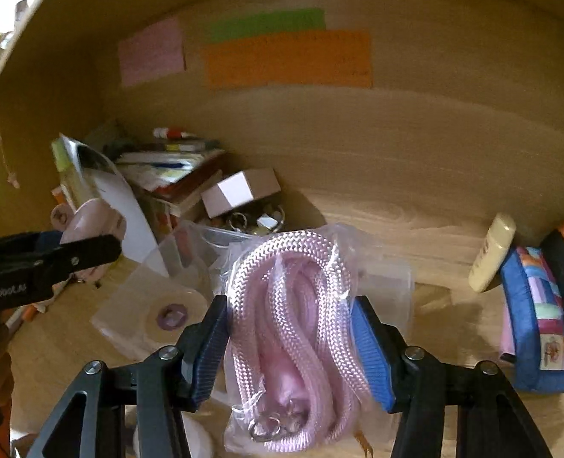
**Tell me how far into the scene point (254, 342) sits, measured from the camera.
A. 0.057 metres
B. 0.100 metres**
B. 0.100 metres

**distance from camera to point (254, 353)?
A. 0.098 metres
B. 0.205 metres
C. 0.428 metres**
A. 0.098 metres

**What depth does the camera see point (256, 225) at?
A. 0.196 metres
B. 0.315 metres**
B. 0.315 metres

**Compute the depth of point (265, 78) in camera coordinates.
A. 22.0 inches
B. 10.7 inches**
B. 10.7 inches

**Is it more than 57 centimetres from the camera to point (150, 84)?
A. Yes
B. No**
B. No

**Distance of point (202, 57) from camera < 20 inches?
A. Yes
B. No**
A. Yes

